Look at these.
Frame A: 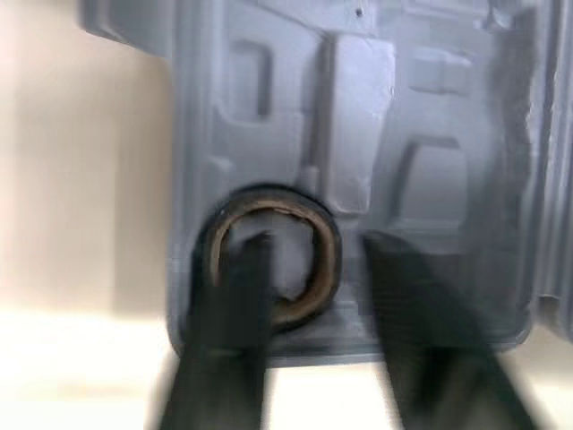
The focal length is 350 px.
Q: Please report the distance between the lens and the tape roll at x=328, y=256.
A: 4.2 inches
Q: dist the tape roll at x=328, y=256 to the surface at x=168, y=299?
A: 1.8 inches
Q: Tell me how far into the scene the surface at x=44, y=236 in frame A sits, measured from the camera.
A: 4.0 inches
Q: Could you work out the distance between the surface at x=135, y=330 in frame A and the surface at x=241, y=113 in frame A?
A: 2.9 inches
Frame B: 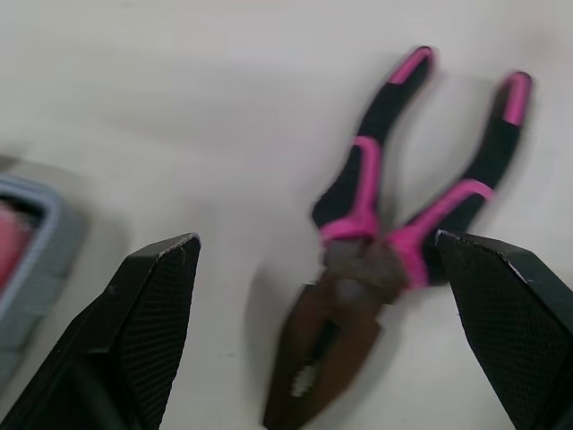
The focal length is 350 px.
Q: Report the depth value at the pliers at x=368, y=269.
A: 4.0 inches
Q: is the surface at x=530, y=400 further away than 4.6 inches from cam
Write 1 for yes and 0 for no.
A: 0
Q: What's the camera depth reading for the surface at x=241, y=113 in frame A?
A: 4.0 inches
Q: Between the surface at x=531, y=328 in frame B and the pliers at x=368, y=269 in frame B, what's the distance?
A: 1.7 inches
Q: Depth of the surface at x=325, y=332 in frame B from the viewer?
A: 3.8 inches
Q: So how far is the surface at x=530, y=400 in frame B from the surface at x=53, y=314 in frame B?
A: 5.3 inches
